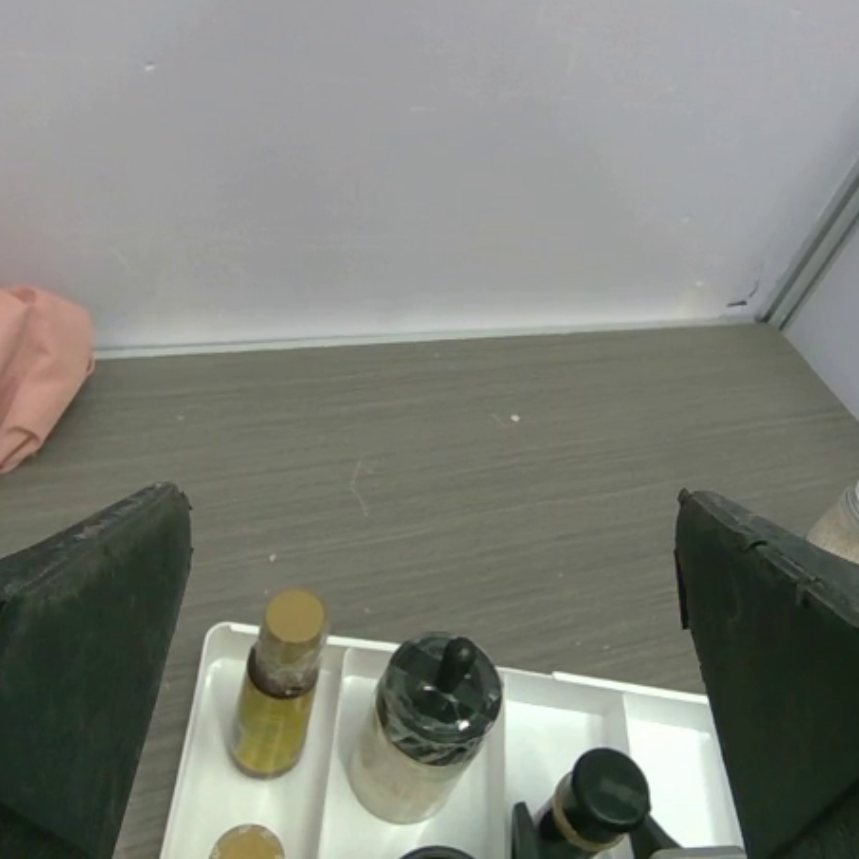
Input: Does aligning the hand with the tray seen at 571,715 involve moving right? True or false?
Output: true
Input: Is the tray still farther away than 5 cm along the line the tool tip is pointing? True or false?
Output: true
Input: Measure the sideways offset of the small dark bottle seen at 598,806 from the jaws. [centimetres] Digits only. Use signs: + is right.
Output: +7.7
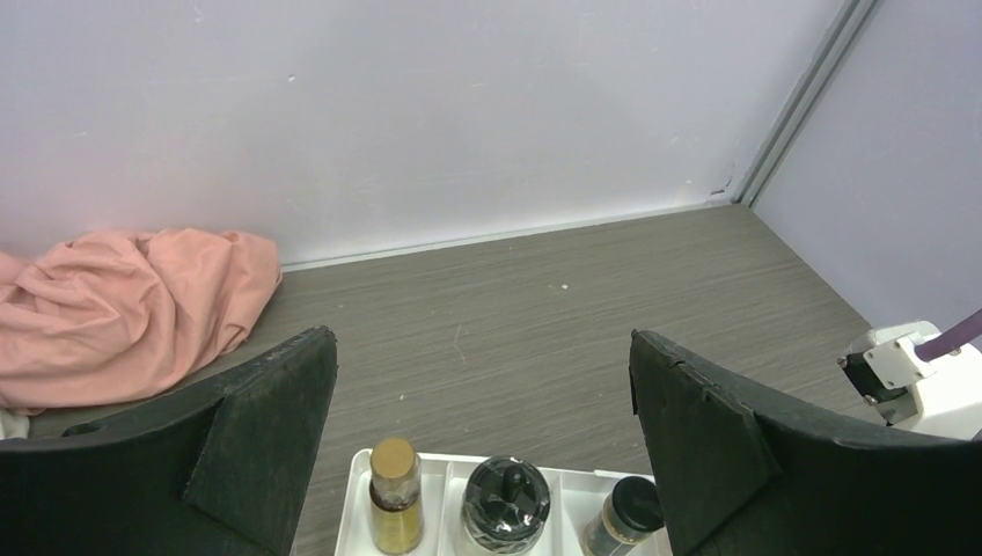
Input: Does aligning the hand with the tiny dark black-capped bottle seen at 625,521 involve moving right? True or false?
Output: true
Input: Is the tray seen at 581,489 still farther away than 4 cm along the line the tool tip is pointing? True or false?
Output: true
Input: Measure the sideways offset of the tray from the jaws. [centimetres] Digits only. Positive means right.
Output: +8.8
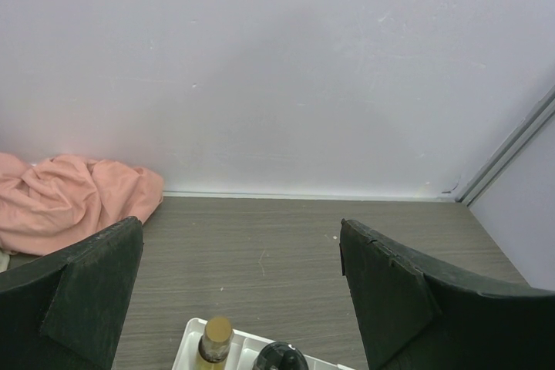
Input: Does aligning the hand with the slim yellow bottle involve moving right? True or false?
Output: false
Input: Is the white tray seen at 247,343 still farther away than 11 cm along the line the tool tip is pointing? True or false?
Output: false
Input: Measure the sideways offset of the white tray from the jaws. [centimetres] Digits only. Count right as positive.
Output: +0.4
